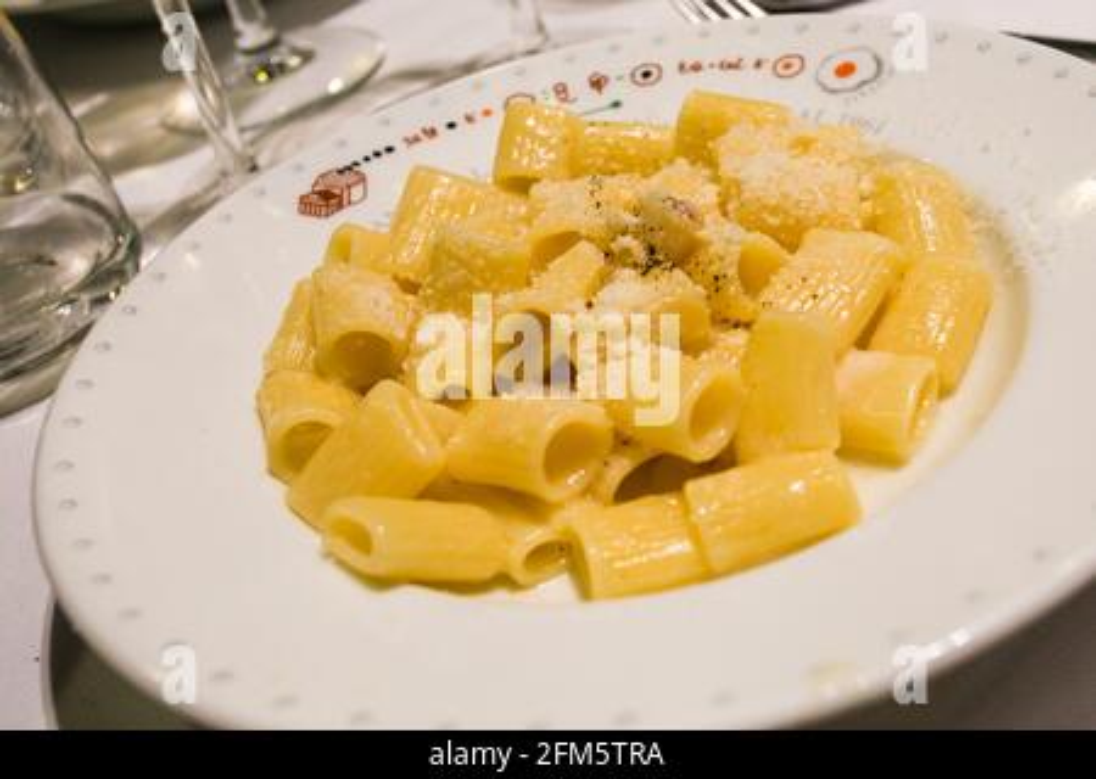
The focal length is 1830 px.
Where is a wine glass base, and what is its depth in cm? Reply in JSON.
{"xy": [291, 76], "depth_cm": 65.2}
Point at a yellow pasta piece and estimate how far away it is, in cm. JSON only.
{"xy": [415, 539], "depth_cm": 37.7}
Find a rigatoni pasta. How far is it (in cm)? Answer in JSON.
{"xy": [622, 349], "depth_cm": 40.7}
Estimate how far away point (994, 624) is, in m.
0.32
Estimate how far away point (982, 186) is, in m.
0.45
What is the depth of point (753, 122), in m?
0.47
